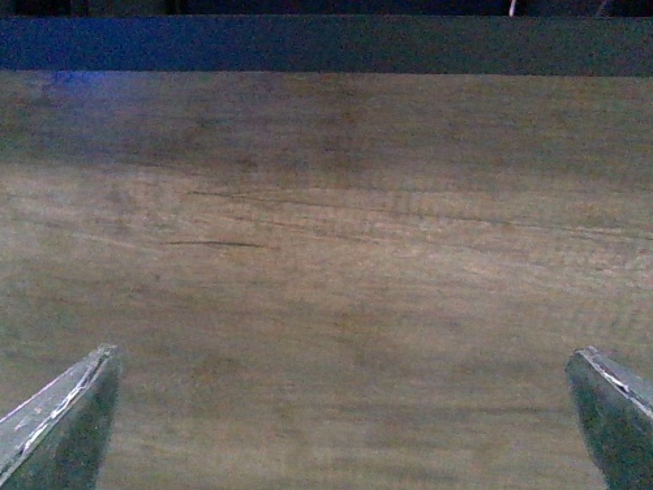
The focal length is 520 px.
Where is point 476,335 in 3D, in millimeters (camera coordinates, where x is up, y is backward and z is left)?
(-67, -391, -111)

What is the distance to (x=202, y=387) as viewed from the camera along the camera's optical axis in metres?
0.435

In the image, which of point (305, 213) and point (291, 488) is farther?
point (291, 488)

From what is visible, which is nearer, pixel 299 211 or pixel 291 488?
pixel 299 211

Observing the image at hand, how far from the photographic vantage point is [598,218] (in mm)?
345

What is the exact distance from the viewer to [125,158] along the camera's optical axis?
342mm

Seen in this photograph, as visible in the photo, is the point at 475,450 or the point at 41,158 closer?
the point at 41,158

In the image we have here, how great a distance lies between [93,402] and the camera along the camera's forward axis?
86 mm

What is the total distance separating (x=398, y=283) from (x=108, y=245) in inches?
8.34

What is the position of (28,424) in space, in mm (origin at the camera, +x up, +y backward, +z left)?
(-26, -73, 43)

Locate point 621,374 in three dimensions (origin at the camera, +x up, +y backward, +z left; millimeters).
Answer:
(-22, -91, -50)

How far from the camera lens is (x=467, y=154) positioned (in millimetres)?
331

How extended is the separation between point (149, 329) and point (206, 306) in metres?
0.054

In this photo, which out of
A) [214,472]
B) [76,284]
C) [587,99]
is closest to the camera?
[587,99]

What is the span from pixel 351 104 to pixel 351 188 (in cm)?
5.4

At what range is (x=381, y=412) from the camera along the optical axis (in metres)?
0.437

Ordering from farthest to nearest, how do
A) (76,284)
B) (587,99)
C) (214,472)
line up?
(214,472) → (76,284) → (587,99)

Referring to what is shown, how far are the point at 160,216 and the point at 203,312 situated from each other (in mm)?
82

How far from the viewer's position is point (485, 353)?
0.401m

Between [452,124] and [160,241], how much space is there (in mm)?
214

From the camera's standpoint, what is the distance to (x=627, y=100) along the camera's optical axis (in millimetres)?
311

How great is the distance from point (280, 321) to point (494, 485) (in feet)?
0.801

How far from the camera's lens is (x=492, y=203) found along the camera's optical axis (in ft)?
1.129
